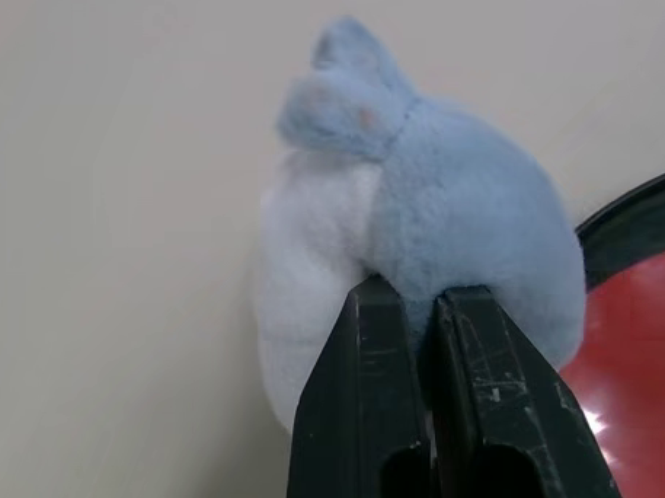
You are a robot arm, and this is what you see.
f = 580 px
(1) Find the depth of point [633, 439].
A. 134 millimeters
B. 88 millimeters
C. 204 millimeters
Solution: A
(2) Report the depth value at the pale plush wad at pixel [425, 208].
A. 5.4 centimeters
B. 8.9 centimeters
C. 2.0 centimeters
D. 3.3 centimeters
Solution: B
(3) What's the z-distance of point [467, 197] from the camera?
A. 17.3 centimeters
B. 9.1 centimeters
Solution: B
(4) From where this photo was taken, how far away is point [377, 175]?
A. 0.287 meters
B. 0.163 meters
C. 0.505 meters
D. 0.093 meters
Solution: D
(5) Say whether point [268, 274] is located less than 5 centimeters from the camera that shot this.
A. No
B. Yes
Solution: A
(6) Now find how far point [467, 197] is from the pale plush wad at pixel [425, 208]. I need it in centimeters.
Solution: 0.8 centimeters
